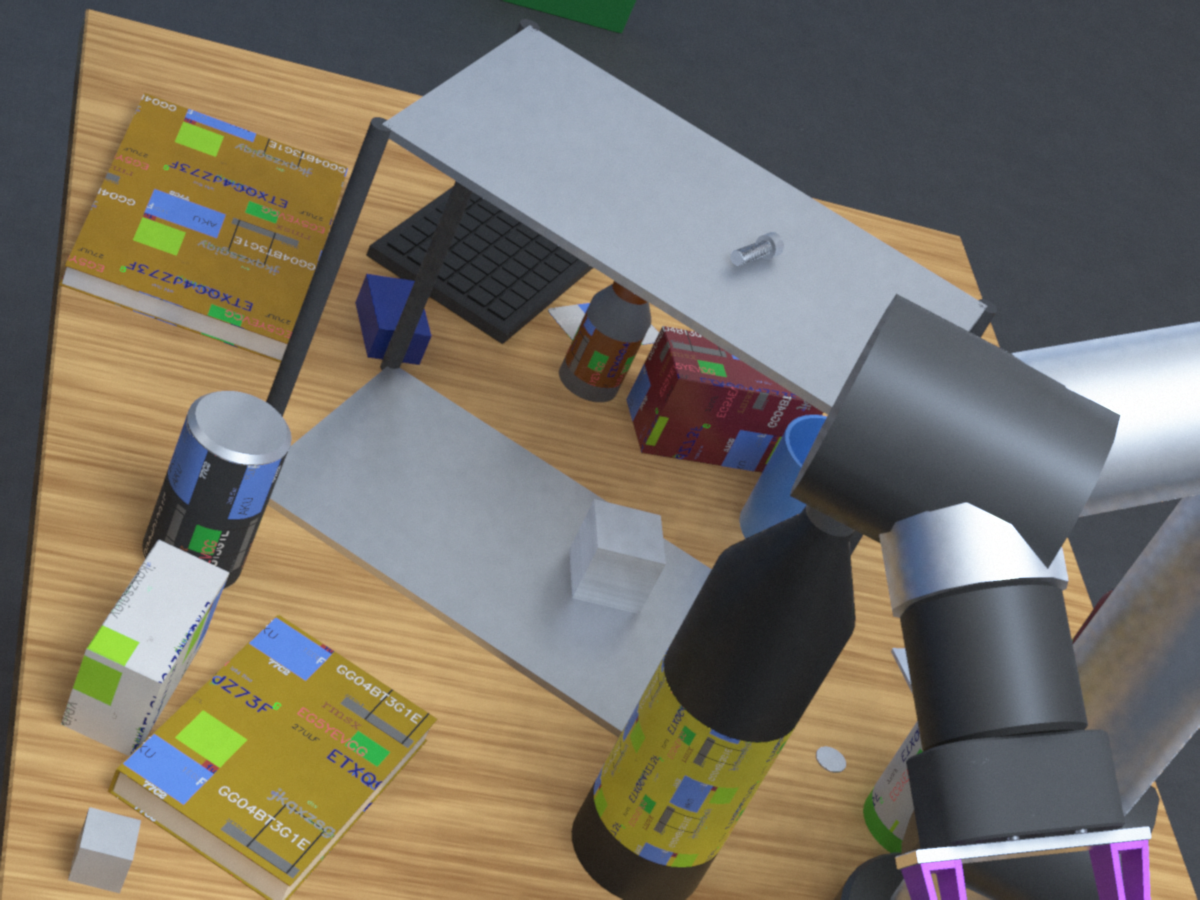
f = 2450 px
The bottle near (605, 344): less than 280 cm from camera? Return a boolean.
True

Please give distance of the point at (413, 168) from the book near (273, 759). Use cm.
71 cm.

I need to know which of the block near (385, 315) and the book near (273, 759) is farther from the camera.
The block.

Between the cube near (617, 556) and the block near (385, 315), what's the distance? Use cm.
28 cm.

